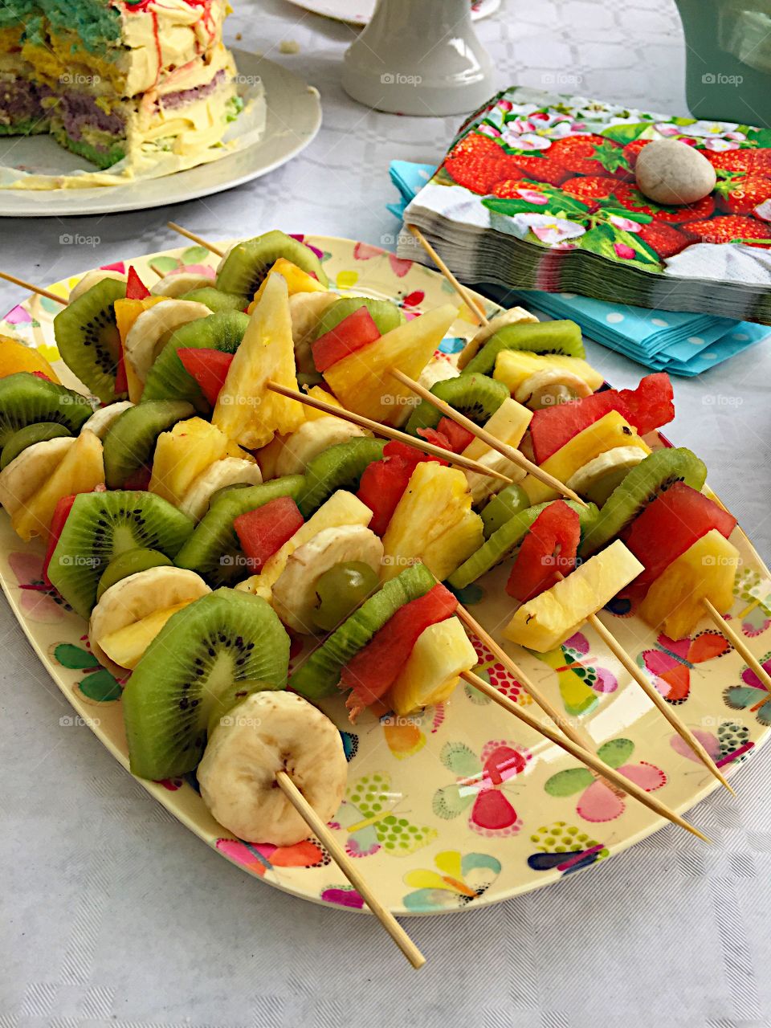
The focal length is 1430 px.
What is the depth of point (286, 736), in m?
0.324
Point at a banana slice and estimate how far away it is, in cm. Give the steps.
Position in the image: (264, 756)
Edges: (227, 830), (314, 707)
Apparent size = √((314 − 227)² + (830 − 707)²) = 151 px
Real size ≈ 3.4 cm
Distance = focal length × real size / apparent size = 1430 × 3.4 / 151 = 32.2 cm
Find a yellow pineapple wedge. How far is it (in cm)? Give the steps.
Position in the image: (257, 369)
Edges: (249, 447), (278, 275)
Apparent size = √((278 − 249)² + (447 − 275)²) = 174 px
Real size ≈ 4.8 cm
Distance = focal length × real size / apparent size = 1430 × 4.8 / 174 = 39.4 cm
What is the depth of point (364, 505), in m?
0.377
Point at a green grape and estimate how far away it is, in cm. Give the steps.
Position in the image: (342, 592)
Edges: (316, 624), (366, 564)
Apparent size = √((366 − 316)² + (624 − 564)²) = 78 px
Real size ≈ 2.0 cm
Distance = focal length × real size / apparent size = 1430 × 2.0 / 78 = 36.7 cm
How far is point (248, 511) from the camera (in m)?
0.375
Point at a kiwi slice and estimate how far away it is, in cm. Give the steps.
Position in the image: (199, 678)
Edges: (132, 770), (263, 599)
Apparent size = √((263 − 132)² + (770 − 599)²) = 215 px
Real size ≈ 5.0 cm
Distance = focal length × real size / apparent size = 1430 × 5.0 / 215 = 33.3 cm
